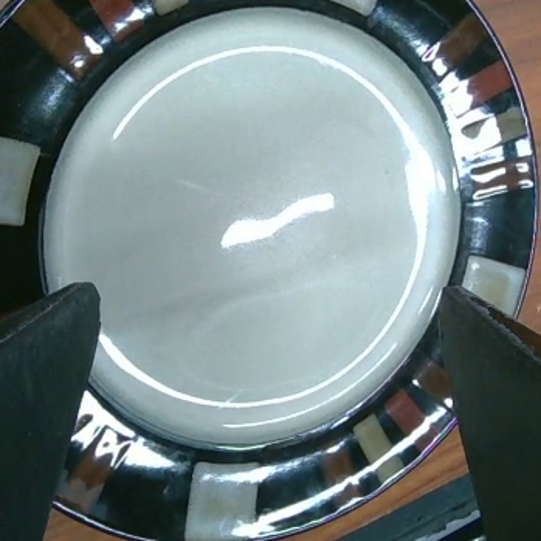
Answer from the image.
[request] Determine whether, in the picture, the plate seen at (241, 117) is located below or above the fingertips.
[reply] Above.
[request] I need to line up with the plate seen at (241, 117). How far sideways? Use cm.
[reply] Left by 1.2 centimeters.
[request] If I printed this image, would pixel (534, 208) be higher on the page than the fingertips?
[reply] Yes.
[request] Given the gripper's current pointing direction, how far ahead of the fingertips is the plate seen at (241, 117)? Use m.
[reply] Around 0.081 meters.
